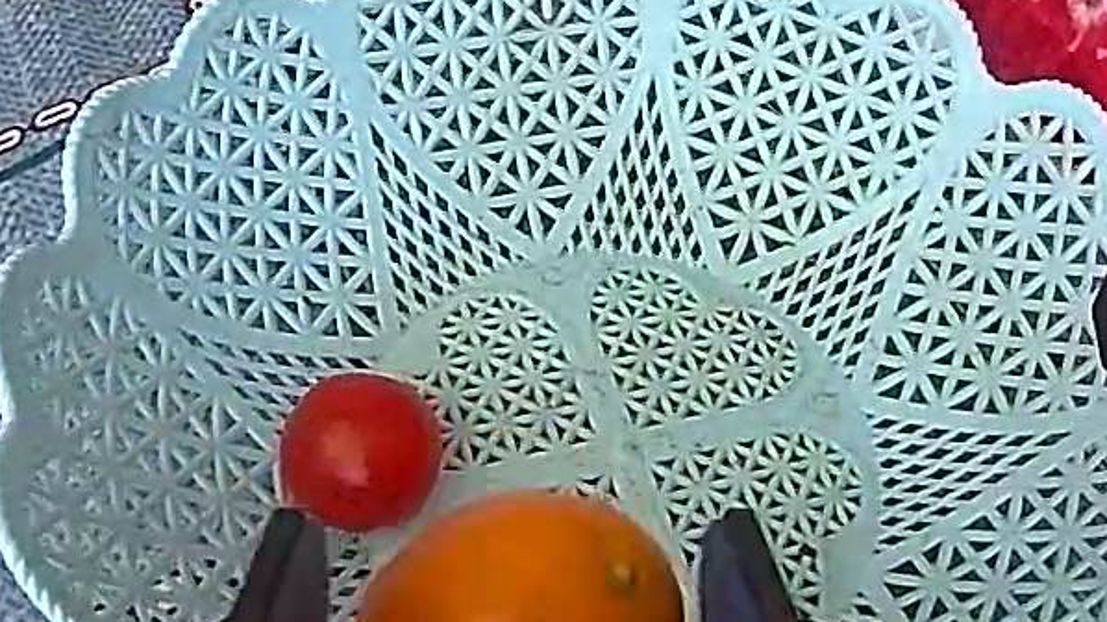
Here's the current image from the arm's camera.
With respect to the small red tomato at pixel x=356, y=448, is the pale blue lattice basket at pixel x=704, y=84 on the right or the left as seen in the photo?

right

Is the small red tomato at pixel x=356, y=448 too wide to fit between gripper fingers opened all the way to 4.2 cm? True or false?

False.

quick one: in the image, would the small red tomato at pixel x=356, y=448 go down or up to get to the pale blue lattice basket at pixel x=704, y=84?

up

